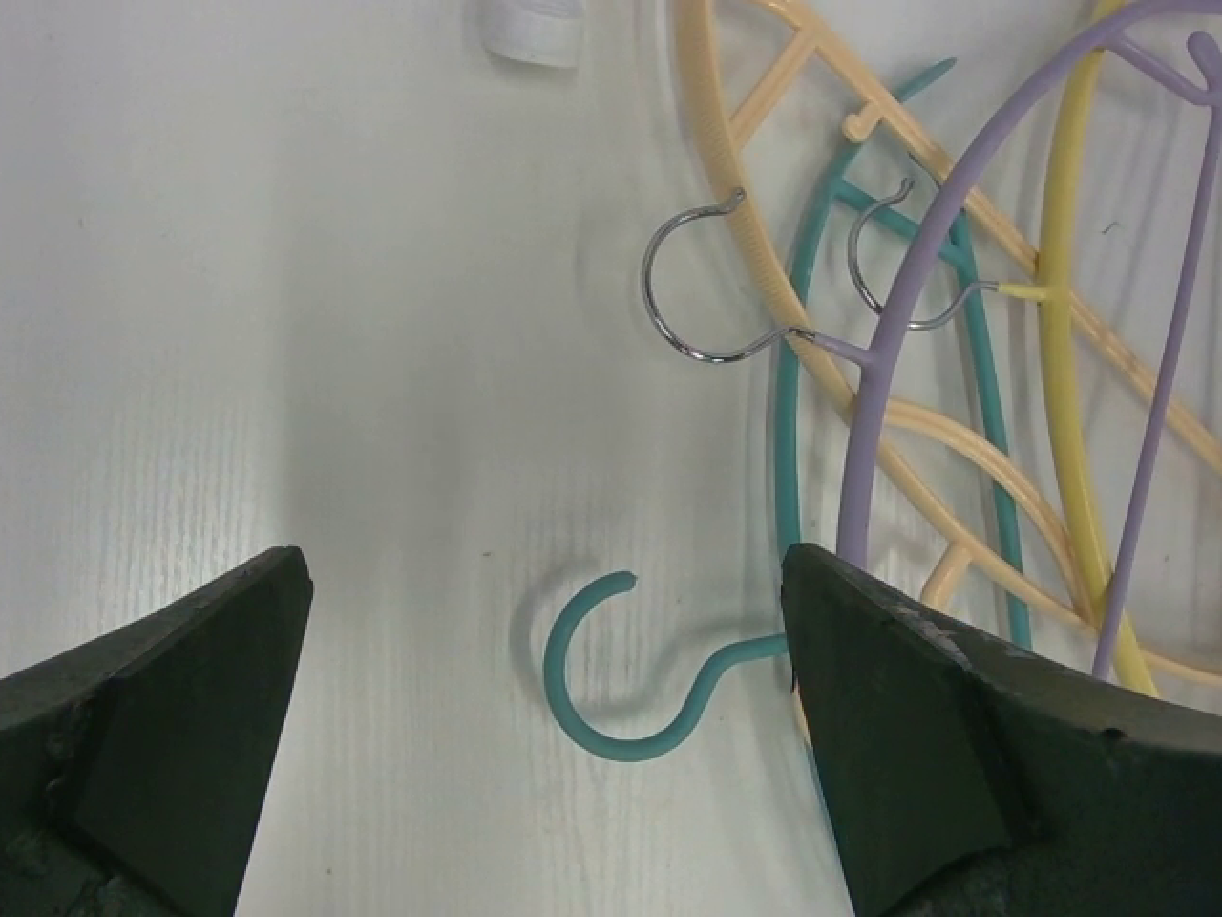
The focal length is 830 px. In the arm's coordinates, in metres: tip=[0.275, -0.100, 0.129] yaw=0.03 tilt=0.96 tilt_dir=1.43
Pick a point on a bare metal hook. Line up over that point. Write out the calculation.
Bare metal hook: at (886, 201)
Where the gripper would land: (459, 541)
Gap right in the picture: about 0.153 m
Gap up in the picture: about 0.120 m
Picture right, in the arm's axes = (cos(yaw), sin(yaw)) = (cos(0.03), sin(0.03)) = (1.000, 0.030)
Picture up, in the arm's axes = (-sin(yaw), cos(yaw)) = (-0.030, 1.000)
Move = gap right * picture right + gap up * picture up = 0.153 * (1.000, 0.030) + 0.120 * (-0.030, 1.000) = (0.149, 0.125) m
Target = tip + move = (0.275, -0.100) + (0.149, 0.125) = (0.424, 0.025) m
Distance to move = sqrt(0.149^2 + 0.125^2) = 0.194 m
Lined up before moving (within 0.02 m)? 0.194 >= 0.02, so no
